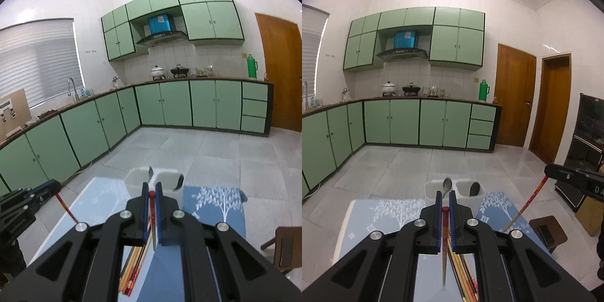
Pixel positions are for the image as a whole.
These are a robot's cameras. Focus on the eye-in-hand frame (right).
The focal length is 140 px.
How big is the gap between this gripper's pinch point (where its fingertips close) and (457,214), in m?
0.043

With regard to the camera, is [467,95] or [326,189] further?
[467,95]

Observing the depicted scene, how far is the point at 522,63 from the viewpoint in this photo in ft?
7.266

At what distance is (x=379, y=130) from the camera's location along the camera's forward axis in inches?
80.38

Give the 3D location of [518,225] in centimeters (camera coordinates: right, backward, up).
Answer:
(21.8, -38.3, -23.8)

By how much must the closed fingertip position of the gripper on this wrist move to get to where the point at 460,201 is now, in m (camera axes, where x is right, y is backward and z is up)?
(0.027, -0.198, -0.079)

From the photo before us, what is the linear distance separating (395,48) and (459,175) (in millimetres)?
2220

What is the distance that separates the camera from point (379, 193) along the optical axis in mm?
1149

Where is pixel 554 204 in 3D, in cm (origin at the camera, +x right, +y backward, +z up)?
(113.2, -120.0, -57.2)

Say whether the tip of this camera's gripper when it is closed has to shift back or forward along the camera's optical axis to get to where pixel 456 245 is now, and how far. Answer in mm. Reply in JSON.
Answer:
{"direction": "back", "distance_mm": 66}

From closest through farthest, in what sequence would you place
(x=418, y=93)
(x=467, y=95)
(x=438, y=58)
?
(x=438, y=58) → (x=418, y=93) → (x=467, y=95)

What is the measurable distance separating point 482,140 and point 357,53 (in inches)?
102.63

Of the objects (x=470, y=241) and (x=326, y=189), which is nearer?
(x=470, y=241)

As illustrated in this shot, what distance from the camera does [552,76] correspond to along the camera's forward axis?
2.003 m

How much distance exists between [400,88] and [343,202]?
2117mm

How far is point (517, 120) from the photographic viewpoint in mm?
2681

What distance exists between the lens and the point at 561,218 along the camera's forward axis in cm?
100.8

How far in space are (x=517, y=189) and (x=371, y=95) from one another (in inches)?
113.05

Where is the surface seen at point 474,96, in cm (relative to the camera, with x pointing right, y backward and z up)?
(39.5, -245.9, 100.2)

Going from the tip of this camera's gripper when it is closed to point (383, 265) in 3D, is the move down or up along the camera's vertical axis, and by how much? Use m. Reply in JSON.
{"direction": "down", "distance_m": 0.019}

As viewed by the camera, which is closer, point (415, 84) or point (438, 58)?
point (438, 58)

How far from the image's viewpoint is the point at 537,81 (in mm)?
2330

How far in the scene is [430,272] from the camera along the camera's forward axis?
0.232 meters

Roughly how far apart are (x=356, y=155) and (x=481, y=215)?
1.999m

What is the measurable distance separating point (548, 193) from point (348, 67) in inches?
139.54

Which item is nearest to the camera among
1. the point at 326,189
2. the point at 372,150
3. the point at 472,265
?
the point at 472,265

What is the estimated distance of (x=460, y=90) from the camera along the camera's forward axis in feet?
7.888
